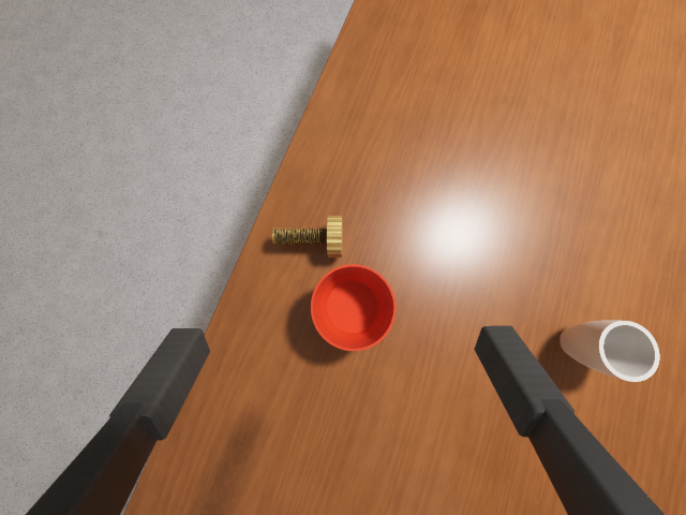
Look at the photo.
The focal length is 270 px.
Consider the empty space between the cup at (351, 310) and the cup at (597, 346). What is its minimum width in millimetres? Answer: Approx. 189 mm.
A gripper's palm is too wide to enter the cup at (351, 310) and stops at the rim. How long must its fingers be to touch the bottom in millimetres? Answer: Approx. 52 mm.
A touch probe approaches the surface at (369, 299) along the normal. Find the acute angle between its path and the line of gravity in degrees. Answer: Approx. 1 deg.
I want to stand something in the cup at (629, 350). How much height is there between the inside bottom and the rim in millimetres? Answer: Approx. 58 mm.
